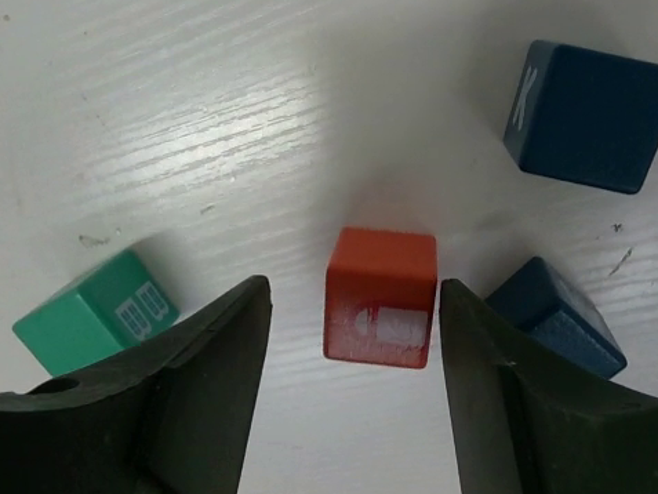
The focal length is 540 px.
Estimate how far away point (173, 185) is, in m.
0.171
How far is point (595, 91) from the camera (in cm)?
12.2
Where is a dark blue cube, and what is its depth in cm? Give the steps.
Position in the image: (589, 111)
Edge pixels: (577, 183), (605, 54)
Size in the image = √((605 - 577)² + (183 - 54)²) = 132 px
Actual size ≈ 3.0 cm
Distance from the camera = focal length × actual size / size in the image = 540 × 3.0 / 132 = 12.3 cm
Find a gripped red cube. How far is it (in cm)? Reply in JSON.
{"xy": [381, 280], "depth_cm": 14.4}
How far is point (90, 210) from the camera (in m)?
0.177
